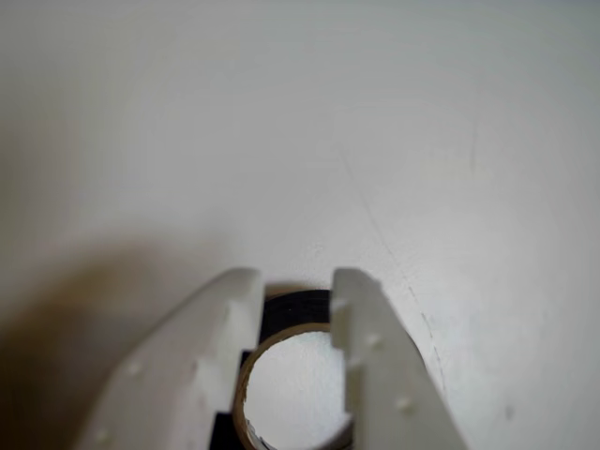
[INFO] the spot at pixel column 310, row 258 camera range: 15 cm
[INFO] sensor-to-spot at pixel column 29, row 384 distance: 13 cm
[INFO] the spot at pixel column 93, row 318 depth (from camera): 14 cm
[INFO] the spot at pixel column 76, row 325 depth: 14 cm
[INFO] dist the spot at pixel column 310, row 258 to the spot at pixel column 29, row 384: 18 cm
